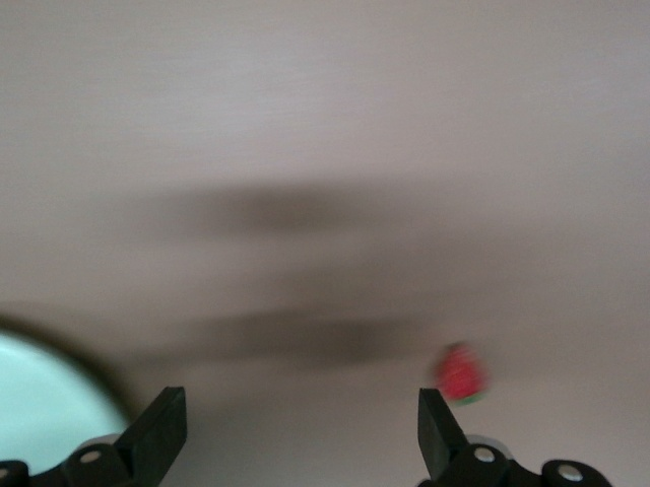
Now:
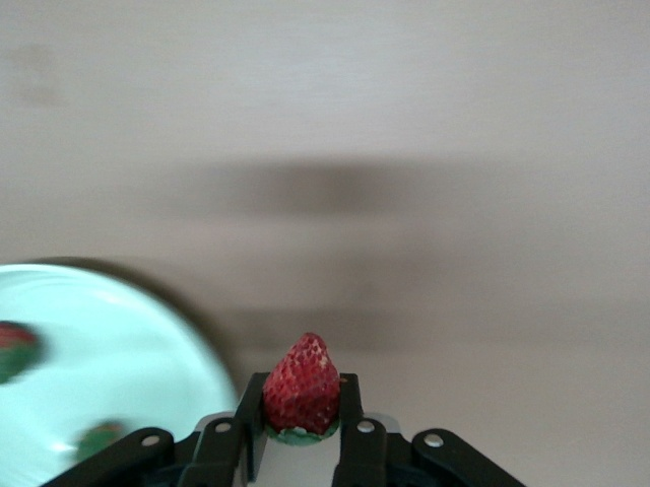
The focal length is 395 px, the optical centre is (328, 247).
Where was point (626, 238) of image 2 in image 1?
[485, 234]
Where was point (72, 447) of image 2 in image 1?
out of view
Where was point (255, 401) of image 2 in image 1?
on the gripper
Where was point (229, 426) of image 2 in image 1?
on the gripper
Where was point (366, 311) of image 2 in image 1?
[259, 329]
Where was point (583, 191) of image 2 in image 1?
[440, 195]
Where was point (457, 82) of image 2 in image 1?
[311, 107]
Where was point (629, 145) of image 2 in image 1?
[471, 152]
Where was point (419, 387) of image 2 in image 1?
[323, 396]
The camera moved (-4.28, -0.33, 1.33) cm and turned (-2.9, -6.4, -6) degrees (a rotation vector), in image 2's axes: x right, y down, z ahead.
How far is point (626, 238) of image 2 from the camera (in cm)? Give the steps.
Match in image 1: (485, 234)
Lens distortion: small
Corrected for the turn = (485, 234) rotated by (2.9, 6.4, 6) degrees = (541, 233)
Disparity in x = 541 − 626 = -85 px
Pixels from centre = 541 − 328 = 213 px
Depth = (focal length × move right − pixels from centre × move ahead) / disparity = (395 × (-4.28) − 213 × 1.33) / (-85) = (-1690.6 − 283.29) / (-85) = -1973.89 / (-85) = 23.2 cm
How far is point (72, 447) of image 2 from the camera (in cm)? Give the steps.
Match in image 1: out of view, so can't triangulate
Depth by eye ≈ 26.2 cm
